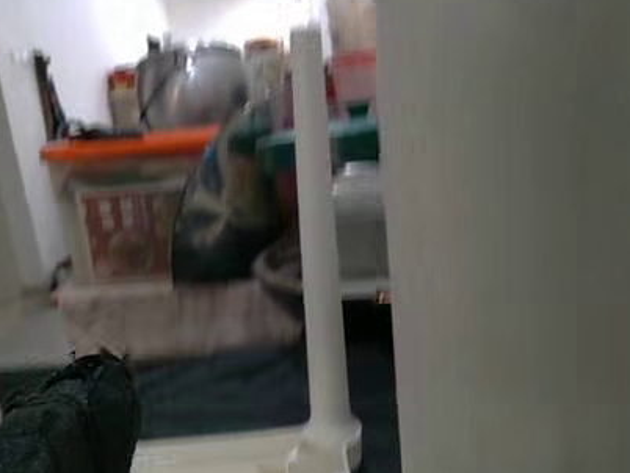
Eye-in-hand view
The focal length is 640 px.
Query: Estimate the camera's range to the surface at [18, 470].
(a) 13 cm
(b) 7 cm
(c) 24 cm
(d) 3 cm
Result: b
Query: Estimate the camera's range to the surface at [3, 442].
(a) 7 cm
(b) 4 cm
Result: a
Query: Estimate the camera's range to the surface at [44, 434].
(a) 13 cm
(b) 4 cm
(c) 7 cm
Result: c
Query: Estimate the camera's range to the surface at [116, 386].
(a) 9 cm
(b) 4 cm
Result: a
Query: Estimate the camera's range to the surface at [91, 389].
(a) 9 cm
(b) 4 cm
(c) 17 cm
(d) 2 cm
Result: a
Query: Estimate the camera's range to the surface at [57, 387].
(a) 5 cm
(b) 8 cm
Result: b
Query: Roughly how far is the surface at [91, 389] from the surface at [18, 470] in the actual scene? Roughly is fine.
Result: 2 cm
